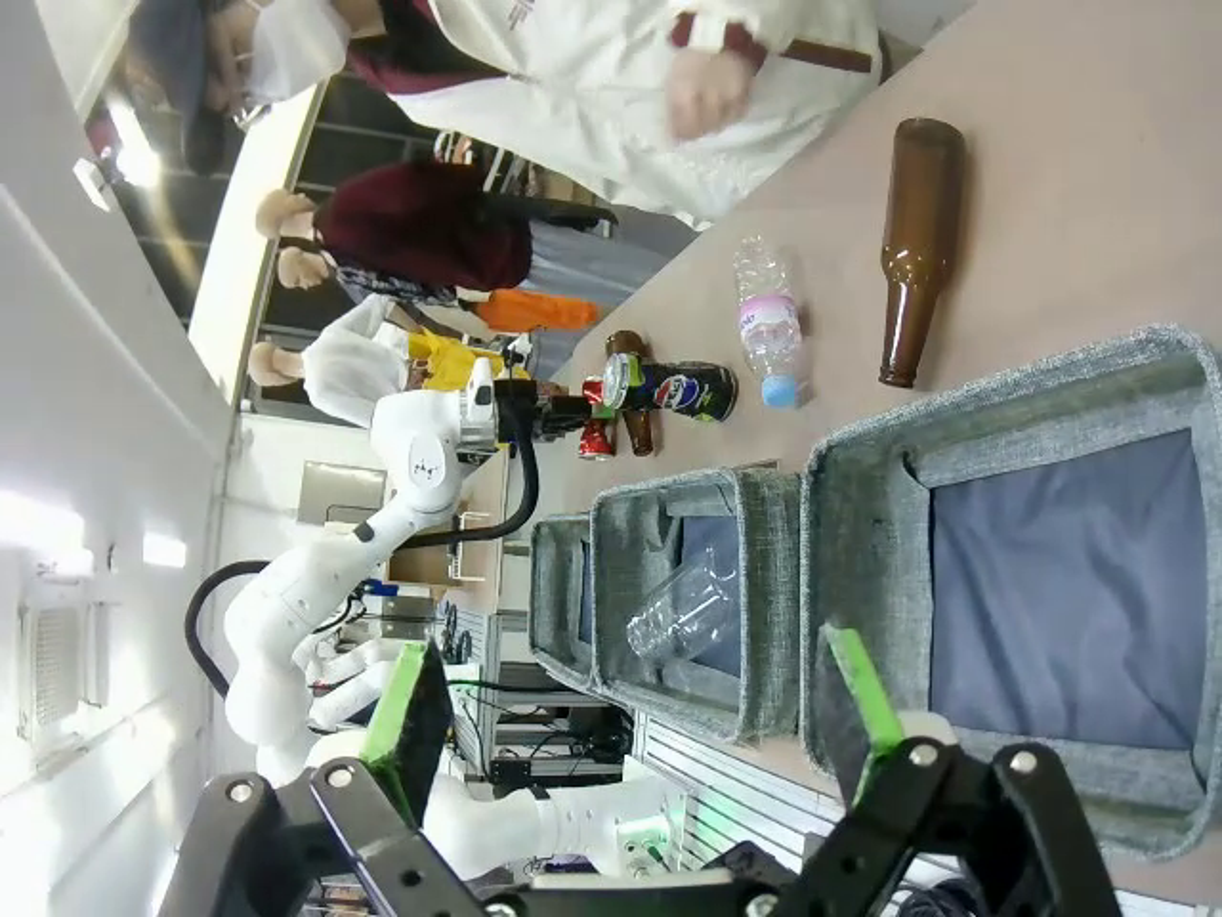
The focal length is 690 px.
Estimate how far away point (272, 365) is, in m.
2.303
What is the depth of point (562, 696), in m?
2.386
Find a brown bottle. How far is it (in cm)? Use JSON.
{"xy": [930, 151], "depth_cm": 40.8}
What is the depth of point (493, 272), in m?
2.017
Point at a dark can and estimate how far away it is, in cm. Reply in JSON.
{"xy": [694, 390], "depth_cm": 70.1}
